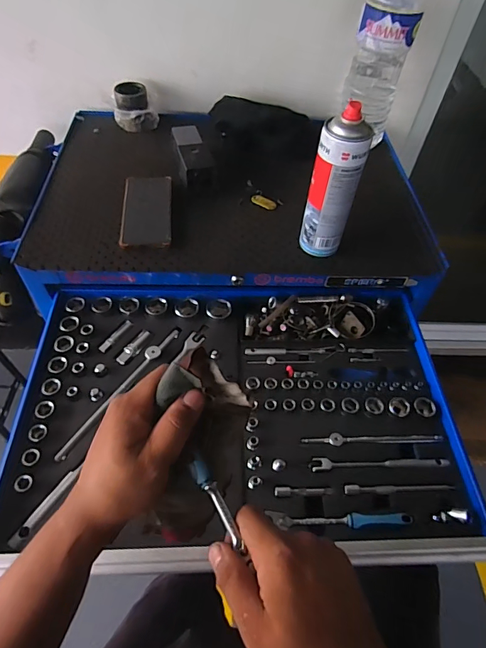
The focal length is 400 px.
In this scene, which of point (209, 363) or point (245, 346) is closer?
point (209, 363)

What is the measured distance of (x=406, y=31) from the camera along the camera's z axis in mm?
668

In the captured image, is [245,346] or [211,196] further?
[211,196]

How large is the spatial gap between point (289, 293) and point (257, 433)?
0.236 meters

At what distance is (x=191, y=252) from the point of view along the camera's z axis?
63.1 centimetres

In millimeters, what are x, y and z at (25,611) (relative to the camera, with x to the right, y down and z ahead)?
(-150, 198, 278)

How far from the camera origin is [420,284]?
67.5cm

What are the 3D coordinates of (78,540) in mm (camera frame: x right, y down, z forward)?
(-118, 156, 290)

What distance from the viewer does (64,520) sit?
0.971 ft

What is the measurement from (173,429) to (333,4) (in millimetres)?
842

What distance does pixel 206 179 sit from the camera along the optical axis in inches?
27.33

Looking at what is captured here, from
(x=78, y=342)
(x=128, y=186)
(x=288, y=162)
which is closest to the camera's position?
(x=78, y=342)

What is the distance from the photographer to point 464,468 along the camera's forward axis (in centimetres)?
52.0

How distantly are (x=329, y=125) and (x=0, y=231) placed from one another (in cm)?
54.6

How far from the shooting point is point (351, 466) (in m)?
0.529

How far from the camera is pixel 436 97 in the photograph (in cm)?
87.3

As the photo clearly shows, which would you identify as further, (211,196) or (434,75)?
(434,75)

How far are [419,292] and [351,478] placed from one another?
1.102 feet

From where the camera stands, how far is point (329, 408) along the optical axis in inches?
22.36

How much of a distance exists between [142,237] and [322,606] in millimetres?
535

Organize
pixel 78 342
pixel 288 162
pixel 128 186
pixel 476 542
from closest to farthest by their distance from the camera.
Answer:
pixel 476 542
pixel 78 342
pixel 128 186
pixel 288 162

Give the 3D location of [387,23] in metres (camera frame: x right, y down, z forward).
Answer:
(0.236, -0.491, 0.660)

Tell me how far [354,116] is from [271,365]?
353 millimetres
